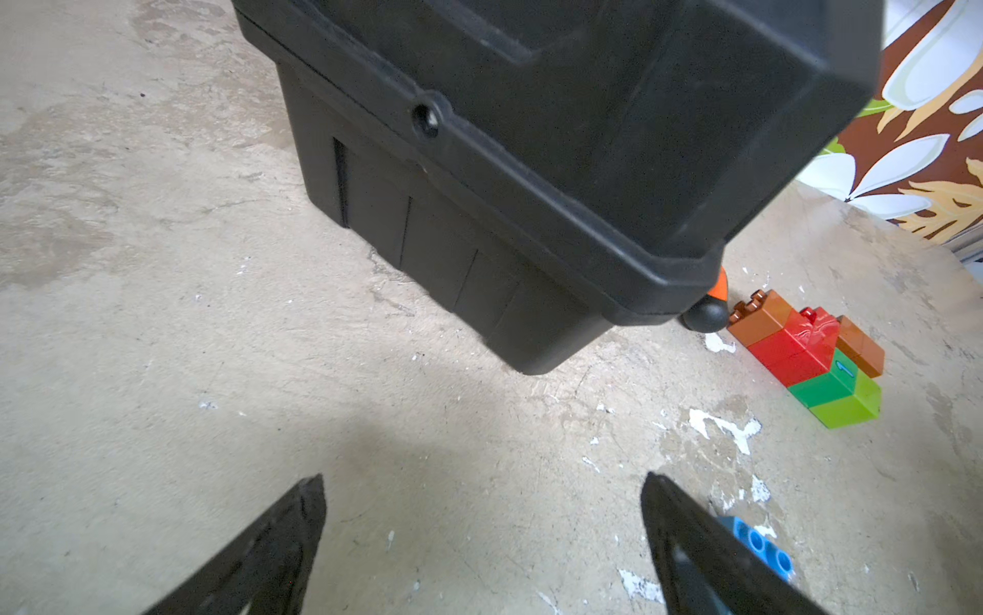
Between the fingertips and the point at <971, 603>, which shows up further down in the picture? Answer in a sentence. In the picture, the point at <971, 603> appears further down.
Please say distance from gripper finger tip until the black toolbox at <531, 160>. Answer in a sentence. The distance separating the black toolbox at <531, 160> from the fingertips is 9.3cm.
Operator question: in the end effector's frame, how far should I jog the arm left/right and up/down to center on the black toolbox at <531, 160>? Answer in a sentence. In the tool frame, pointing the fingers straight at the black toolbox at <531, 160> calls for a shift of 1.3cm to the right and 7.6cm up.
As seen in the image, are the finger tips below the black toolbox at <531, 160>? Yes.
